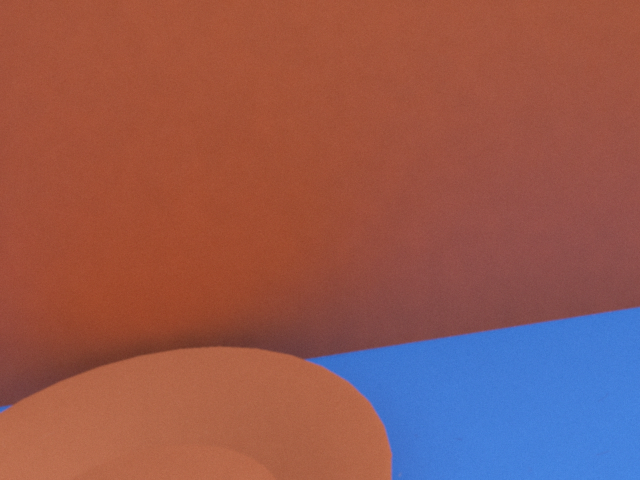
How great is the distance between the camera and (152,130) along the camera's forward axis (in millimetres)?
651

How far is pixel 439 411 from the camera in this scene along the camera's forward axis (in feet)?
2.143

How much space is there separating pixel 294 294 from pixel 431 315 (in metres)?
0.053

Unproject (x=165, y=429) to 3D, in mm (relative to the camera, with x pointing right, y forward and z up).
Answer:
(-57, 671, -70)

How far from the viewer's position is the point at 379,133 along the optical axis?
646 mm

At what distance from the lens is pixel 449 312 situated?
68.5cm

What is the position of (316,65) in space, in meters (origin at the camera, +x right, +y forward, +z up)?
(-0.001, 0.633, 0.061)

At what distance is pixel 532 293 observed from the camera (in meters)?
0.678

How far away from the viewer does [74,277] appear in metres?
0.687

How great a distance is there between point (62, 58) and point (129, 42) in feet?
0.083

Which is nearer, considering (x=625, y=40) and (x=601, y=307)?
(x=625, y=40)

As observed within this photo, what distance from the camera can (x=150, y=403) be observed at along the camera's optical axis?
0.679 m

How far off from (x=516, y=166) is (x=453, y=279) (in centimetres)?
5.4

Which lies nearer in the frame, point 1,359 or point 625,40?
point 625,40

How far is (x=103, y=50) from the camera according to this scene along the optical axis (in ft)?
2.082

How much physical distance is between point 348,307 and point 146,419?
87 millimetres

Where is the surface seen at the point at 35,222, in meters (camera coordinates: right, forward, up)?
(-0.106, 0.675, 0.007)

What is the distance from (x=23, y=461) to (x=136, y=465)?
4.3cm

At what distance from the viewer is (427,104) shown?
2.094 ft

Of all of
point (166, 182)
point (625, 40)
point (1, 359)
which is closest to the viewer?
point (625, 40)

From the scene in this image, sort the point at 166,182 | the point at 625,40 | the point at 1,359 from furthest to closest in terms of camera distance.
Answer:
the point at 1,359
the point at 166,182
the point at 625,40

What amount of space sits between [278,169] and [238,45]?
51mm
